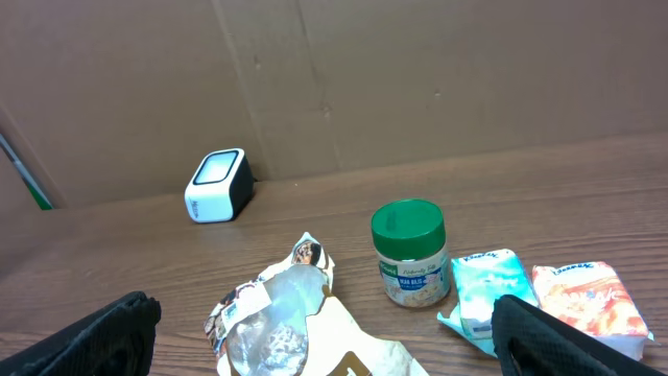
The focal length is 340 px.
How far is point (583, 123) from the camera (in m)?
0.534
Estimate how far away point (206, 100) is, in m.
0.656
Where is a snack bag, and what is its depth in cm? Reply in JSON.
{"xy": [580, 291], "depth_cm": 23.3}
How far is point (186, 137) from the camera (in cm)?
70.7
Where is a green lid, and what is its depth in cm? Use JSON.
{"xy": [407, 222], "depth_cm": 30.0}
